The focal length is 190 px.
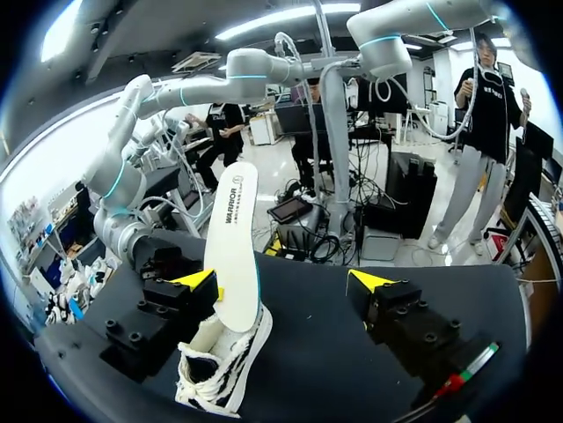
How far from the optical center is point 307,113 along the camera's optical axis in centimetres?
106.7

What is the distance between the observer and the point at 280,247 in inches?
51.63

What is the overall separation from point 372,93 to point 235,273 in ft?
3.033

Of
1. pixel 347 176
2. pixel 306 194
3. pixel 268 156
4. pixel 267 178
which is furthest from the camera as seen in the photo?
pixel 268 156

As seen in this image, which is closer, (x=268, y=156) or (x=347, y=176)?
(x=347, y=176)

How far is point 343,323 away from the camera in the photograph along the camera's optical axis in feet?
0.825

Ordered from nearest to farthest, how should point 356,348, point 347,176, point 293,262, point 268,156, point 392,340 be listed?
point 392,340
point 356,348
point 293,262
point 347,176
point 268,156

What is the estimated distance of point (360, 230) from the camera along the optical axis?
1.126 meters

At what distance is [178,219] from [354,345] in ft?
5.937

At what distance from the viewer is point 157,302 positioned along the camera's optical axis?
6.2cm

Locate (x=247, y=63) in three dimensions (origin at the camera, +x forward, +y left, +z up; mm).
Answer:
(398, 100, 401)

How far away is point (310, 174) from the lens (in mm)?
1745

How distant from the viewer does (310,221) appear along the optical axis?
118.1cm

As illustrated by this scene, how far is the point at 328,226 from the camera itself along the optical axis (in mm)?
1303

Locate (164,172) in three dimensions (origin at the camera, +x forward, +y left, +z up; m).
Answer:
(1.247, 0.941, 0.276)

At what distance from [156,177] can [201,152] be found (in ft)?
3.583

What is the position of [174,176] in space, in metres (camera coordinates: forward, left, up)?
(1.239, 0.832, 0.231)

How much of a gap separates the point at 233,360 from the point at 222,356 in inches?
3.62

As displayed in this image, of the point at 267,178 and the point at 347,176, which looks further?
the point at 267,178

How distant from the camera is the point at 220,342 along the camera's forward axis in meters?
0.234

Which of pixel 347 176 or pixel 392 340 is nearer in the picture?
pixel 392 340

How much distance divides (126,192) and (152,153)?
1963 millimetres

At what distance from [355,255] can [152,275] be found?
3.658 ft
